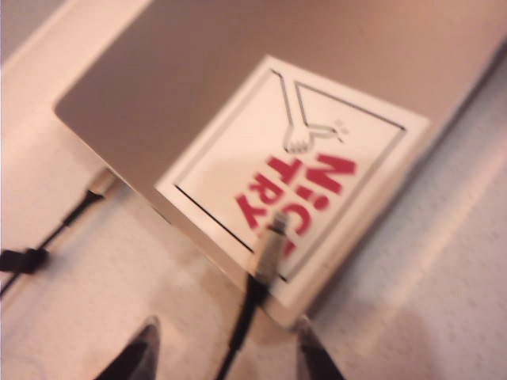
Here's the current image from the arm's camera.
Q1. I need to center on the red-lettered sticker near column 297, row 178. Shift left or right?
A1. right

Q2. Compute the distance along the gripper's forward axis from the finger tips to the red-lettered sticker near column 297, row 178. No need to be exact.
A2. 7 centimetres

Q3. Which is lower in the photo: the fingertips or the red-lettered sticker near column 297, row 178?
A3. the fingertips

